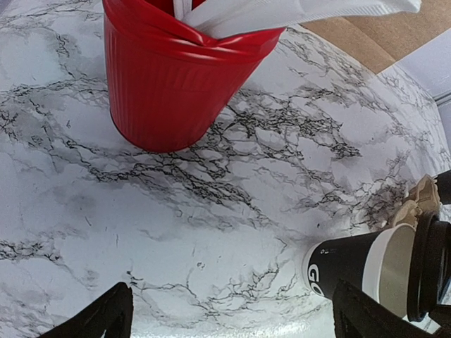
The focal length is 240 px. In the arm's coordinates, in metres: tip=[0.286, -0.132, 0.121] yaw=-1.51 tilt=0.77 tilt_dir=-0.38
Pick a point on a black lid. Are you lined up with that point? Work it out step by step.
Black lid: pixel (423, 267)
Spot straight below the gripper: (182, 264)
Error right in the image ≈ 0.123 m
Error up in the image ≈ -0.005 m
Image right, in the arm's axes = (cos(yaw), sin(yaw)) = (cos(-1.51), sin(-1.51)) = (0.061, -0.998)
Image up, in the arm's axes = (-sin(yaw), cos(yaw)) = (0.998, 0.061)
Move = error right × image right + error up × image up = 0.123 × (0.061, -0.998) + (-0.005) × (0.998, 0.061) = (0.003, -0.123) m
Goal = tip + move = (0.286, -0.132) + (0.003, -0.123) = (0.289, -0.255) m
Length of the move = √(0.003² + (-0.123)²) = 0.123 m
Lined up (within 0.02 m)? 0.123 ≥ 0.02, so no
